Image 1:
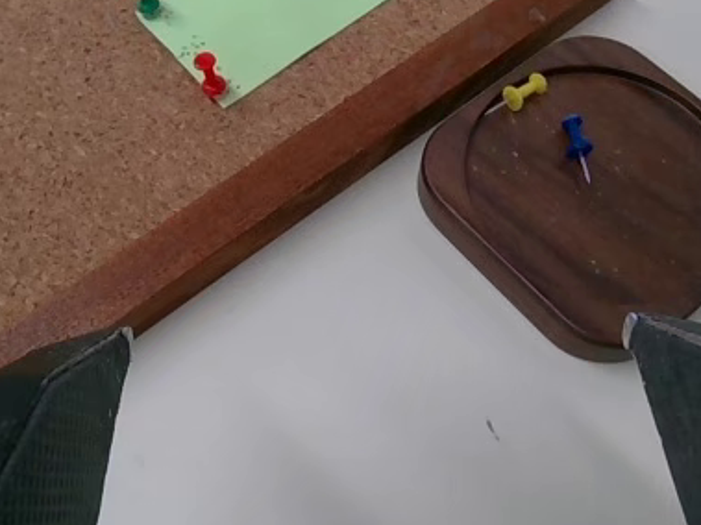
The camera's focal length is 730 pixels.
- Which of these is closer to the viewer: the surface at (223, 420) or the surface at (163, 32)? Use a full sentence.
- When the surface at (223, 420) and the surface at (163, 32) are compared by distance to the camera, the closer is the surface at (223, 420).
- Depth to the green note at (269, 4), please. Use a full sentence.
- The camera sees the green note at (269, 4) at a depth of 24.6 centimeters.
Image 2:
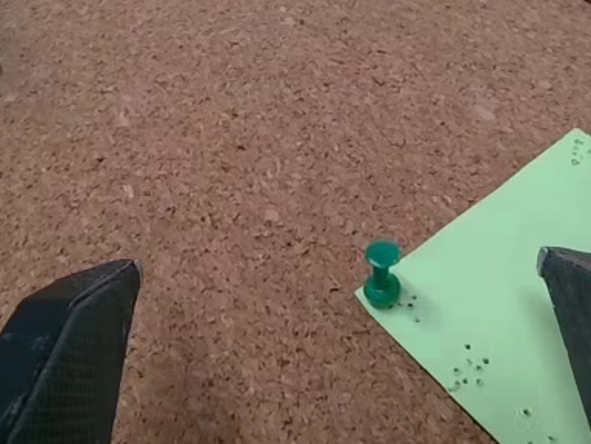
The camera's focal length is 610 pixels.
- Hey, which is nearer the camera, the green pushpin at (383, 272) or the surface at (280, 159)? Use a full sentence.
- Out of the green pushpin at (383, 272) and the surface at (280, 159), closest to the camera is the green pushpin at (383, 272).
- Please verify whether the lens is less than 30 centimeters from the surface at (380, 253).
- Yes.
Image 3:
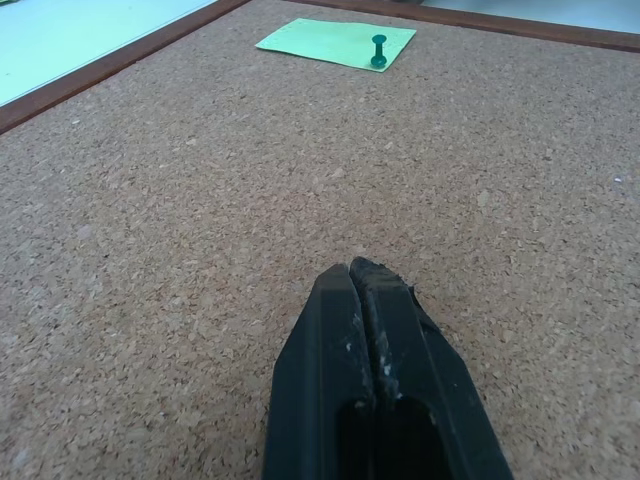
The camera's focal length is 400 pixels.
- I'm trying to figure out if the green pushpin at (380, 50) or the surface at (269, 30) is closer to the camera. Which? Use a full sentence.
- For the green pushpin at (380, 50) versus the surface at (269, 30), closer to the camera is the green pushpin at (380, 50).
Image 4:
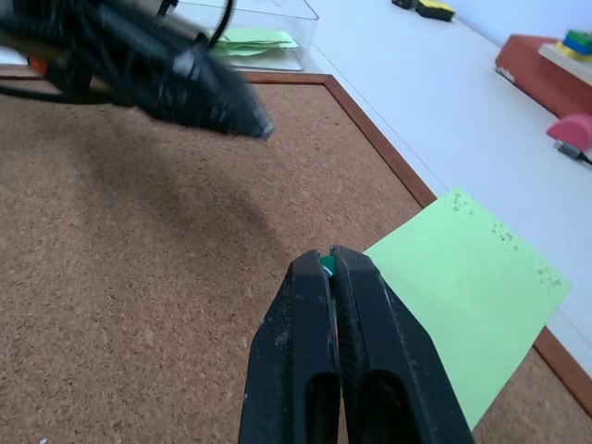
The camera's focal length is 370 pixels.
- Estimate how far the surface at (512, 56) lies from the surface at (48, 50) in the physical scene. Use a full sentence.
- The surface at (512, 56) lies at a distance from the surface at (48, 50) of about 57.4 centimeters.
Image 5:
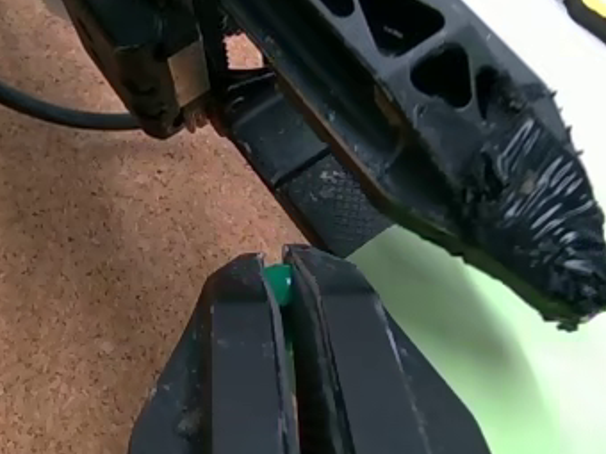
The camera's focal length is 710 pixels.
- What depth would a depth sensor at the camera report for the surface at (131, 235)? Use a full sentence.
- The surface at (131, 235) sits 19.6 centimeters from the camera.
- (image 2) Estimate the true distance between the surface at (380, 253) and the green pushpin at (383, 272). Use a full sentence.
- The actual distance between the surface at (380, 253) and the green pushpin at (383, 272) is close to 0.5 centimeters.
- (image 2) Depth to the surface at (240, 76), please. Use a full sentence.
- In camera coordinates, the surface at (240, 76) has a depth of 17.2 centimeters.
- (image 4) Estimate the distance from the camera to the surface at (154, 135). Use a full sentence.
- From the lens, the surface at (154, 135) is about 24.2 centimeters away.
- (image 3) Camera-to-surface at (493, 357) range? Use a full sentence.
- By my estimate, the surface at (493, 357) is 9.2 centimeters from the camera.
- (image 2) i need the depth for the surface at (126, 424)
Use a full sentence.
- The surface at (126, 424) has a depth from the camera of 11.3 centimeters.
